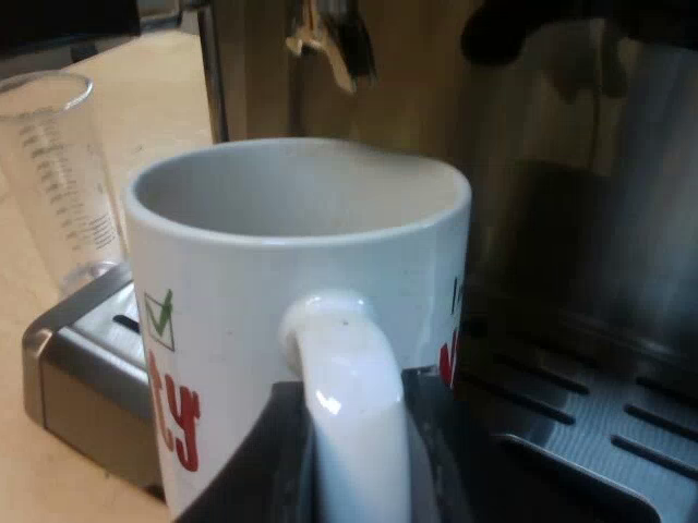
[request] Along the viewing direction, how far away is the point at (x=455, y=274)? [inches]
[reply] 5.9 inches
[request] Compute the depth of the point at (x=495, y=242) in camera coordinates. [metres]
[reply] 0.265 metres
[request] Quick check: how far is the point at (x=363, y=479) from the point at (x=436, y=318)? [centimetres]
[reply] 6.0 centimetres
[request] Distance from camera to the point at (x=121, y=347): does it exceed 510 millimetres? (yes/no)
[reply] no
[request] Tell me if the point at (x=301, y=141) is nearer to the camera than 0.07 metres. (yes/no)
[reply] no
